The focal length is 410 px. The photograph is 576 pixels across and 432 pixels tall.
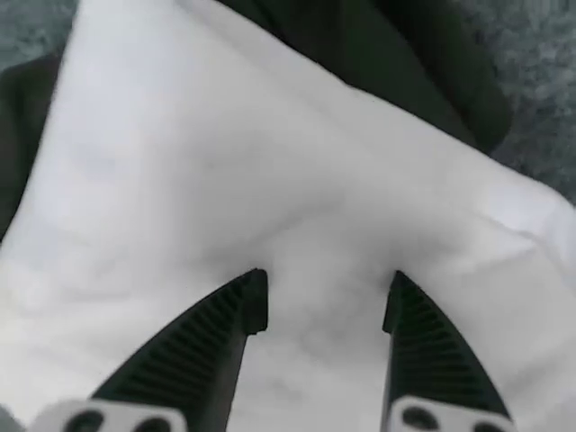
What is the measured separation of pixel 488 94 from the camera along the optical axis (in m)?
0.125

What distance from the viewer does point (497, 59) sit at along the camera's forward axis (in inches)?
4.89

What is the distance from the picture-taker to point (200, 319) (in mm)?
115

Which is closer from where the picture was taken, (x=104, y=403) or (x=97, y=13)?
(x=104, y=403)

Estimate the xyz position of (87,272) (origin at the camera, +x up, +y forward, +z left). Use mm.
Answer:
(-22, 152, 73)

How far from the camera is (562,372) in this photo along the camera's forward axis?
0.457ft

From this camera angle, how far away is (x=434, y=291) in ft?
0.468

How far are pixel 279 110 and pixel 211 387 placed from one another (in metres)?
0.082

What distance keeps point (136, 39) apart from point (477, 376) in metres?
0.131

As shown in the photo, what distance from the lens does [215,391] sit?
9.6cm

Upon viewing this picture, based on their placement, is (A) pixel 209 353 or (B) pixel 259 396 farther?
(B) pixel 259 396

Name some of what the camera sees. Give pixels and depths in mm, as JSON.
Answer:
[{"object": "dark shirt", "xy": [423, 63], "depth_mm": 123}]

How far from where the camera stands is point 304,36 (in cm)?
12.1

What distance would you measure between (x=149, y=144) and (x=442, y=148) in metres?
0.095

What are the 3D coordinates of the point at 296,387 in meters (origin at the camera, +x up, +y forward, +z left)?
(-0.065, 0.151, -0.004)

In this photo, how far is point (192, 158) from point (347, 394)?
0.330 ft

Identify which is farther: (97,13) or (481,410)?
(97,13)

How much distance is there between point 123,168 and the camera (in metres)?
0.139
